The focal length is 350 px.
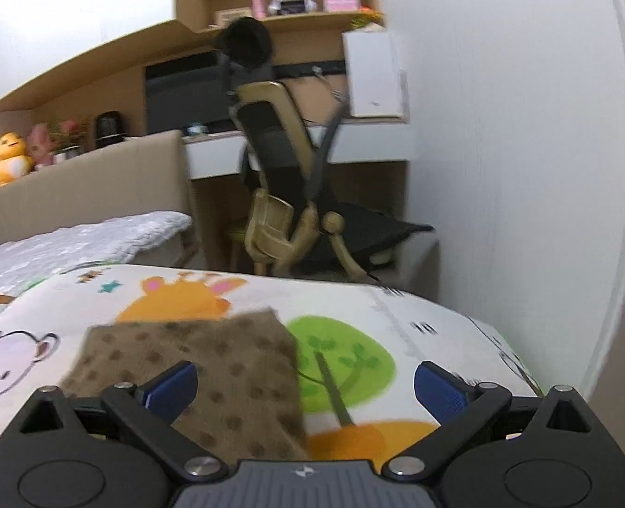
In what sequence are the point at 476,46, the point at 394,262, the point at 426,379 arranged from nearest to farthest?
1. the point at 426,379
2. the point at 476,46
3. the point at 394,262

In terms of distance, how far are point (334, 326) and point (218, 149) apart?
111.6 cm

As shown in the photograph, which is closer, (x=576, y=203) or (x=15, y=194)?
(x=576, y=203)

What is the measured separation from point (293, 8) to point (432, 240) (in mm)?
1348

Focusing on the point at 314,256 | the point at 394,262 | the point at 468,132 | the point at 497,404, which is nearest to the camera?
the point at 497,404

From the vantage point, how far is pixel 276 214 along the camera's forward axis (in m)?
1.028

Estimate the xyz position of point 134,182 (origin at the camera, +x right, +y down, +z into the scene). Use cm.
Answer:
(-73.3, -31.0, 128.6)

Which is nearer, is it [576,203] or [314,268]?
[576,203]

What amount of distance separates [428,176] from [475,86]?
0.470 m

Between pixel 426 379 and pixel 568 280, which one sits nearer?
pixel 426 379

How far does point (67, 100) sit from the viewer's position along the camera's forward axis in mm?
1618

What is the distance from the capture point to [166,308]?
17.33 inches

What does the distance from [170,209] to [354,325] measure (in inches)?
45.38

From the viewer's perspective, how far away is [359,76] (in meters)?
1.328

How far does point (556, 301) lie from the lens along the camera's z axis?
0.438m

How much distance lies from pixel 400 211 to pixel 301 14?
3.567 feet

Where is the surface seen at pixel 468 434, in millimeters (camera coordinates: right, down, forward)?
(34, 38, 61)

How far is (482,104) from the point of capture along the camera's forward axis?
62.1 centimetres

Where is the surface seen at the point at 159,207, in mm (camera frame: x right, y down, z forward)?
(-619, -200, 1311)

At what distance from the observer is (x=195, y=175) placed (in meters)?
1.361

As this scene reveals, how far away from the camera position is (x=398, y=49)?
119.7 centimetres

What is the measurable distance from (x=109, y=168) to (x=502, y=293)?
4.842 feet

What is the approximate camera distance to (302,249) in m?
0.869
